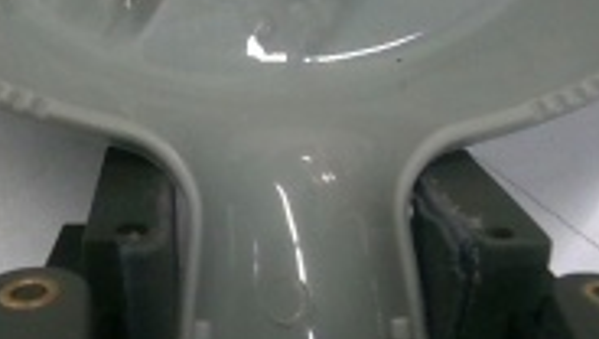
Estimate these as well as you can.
Check which of point (144, 259) and point (255, 4) is farther from the camera.
point (255, 4)
between point (50, 44) and point (275, 288) which is further from camera
point (50, 44)
Work out how far point (170, 233) is from the camera's viewpoint.
around 8.4 cm
How far from the camera would you say point (317, 164) is?
around 10.4 cm
Let me know the depth of point (109, 105).
around 10.9 cm
